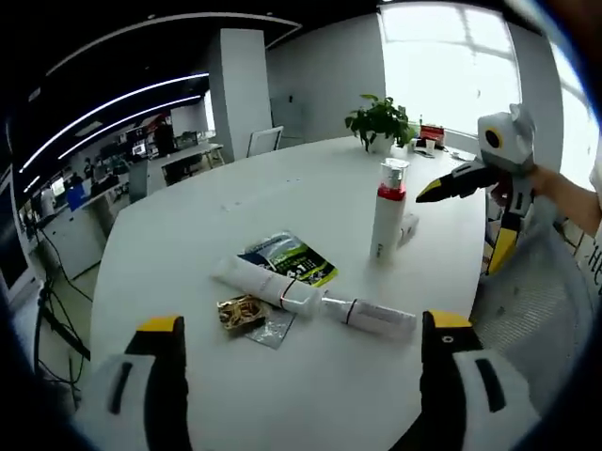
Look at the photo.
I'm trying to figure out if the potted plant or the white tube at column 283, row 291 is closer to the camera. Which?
The white tube
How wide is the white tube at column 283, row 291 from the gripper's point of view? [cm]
Approximately 4.1 cm
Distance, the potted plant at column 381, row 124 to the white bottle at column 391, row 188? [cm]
Approximately 81.2 cm
